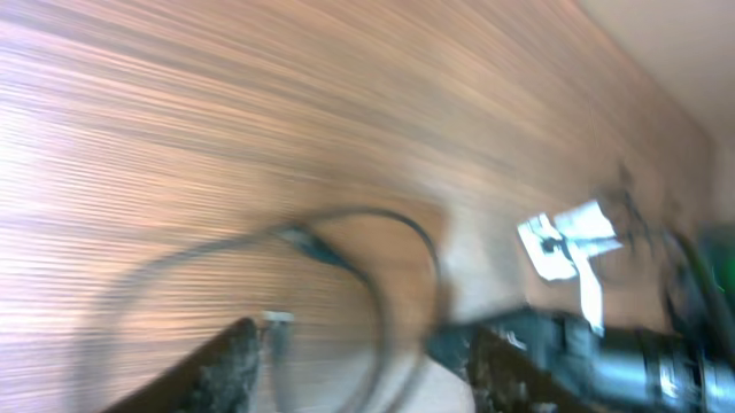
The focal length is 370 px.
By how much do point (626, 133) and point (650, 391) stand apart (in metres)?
0.41

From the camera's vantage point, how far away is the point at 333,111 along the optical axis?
0.827 ft

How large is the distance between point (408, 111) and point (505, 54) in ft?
0.47

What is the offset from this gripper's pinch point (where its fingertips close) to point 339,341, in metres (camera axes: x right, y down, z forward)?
(-0.019, 0.059, 0.162)

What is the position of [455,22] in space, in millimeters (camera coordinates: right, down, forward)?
(74, -159, 317)

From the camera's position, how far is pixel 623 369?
0.22 m

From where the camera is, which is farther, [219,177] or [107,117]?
[219,177]

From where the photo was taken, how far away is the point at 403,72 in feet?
0.94

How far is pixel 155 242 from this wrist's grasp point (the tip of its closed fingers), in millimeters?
149

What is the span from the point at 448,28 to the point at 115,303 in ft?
1.00

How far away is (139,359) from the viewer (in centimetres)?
19.0

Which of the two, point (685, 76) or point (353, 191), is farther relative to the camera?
point (685, 76)

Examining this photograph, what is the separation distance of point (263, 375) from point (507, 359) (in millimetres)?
193

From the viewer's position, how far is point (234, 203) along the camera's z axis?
8.52 inches

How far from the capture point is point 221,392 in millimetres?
72

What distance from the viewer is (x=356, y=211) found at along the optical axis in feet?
0.86

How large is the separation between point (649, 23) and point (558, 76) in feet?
0.50

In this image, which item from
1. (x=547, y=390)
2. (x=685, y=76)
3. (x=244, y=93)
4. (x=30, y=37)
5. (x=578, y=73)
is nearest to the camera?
(x=547, y=390)

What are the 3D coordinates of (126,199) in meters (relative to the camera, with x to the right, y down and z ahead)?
(-0.122, -0.004, 0.187)

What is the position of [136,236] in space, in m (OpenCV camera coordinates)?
(-0.119, 0.015, 0.189)

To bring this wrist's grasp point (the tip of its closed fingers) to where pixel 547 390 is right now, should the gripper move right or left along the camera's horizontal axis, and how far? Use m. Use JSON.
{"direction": "right", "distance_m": 0.031}

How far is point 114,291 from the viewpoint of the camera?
184 millimetres

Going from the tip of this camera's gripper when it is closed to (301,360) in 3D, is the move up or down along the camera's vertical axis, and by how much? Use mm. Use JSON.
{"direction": "down", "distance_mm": 66}

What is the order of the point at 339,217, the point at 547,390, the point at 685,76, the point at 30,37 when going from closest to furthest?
the point at 547,390
the point at 30,37
the point at 339,217
the point at 685,76

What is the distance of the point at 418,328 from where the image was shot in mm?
297

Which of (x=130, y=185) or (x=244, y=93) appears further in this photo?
(x=244, y=93)

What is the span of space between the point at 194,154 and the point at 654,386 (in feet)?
0.97
